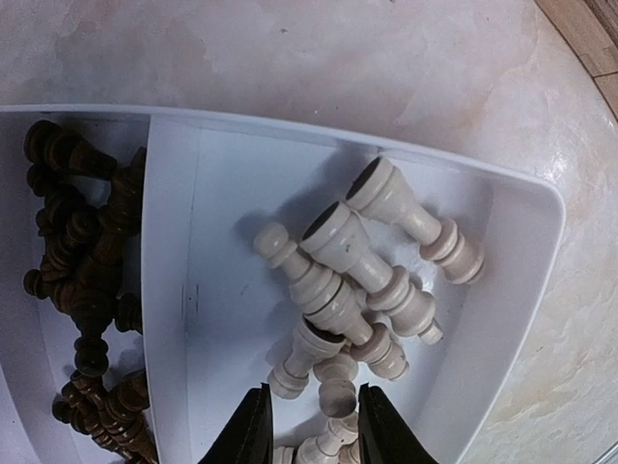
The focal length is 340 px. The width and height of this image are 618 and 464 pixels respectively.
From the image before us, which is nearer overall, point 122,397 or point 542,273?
point 542,273

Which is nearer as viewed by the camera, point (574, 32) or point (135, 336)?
point (574, 32)

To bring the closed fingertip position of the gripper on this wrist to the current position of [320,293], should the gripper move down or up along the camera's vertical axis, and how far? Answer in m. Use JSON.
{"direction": "up", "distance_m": 0.033}

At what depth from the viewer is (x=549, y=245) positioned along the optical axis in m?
0.077

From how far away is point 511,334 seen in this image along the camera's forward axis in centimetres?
8.7

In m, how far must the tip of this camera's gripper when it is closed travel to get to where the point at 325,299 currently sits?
0.032

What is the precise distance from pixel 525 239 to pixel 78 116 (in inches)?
5.88

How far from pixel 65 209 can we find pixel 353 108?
10.4 cm

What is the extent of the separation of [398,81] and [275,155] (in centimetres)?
4.6

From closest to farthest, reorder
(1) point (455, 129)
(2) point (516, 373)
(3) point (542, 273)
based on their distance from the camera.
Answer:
(3) point (542, 273), (1) point (455, 129), (2) point (516, 373)

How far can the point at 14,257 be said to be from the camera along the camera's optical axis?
0.109 m

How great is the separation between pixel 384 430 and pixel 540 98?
118 millimetres

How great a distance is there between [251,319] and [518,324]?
0.289 feet

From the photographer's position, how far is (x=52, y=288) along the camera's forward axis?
10.3 centimetres

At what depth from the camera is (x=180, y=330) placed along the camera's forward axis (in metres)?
0.113

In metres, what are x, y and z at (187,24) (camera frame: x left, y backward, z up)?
(0.042, -0.096, 0.071)

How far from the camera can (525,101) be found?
3.84 inches

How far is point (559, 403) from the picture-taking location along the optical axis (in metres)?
0.127

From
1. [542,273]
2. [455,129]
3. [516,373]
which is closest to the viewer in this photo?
[542,273]

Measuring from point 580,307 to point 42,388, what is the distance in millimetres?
259

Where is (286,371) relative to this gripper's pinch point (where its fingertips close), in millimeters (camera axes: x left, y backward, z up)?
(10, -18, 2)

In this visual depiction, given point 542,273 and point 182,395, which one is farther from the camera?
point 182,395

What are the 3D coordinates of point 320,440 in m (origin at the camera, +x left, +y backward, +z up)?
(-0.004, -0.121, -0.084)

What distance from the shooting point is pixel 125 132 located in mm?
104

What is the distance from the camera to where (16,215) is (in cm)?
10.8

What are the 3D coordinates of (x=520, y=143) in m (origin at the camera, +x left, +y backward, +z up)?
(-0.074, -0.101, 0.031)

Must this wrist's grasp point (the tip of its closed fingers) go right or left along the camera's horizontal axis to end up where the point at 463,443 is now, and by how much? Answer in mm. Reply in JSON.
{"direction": "right", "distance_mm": 52}
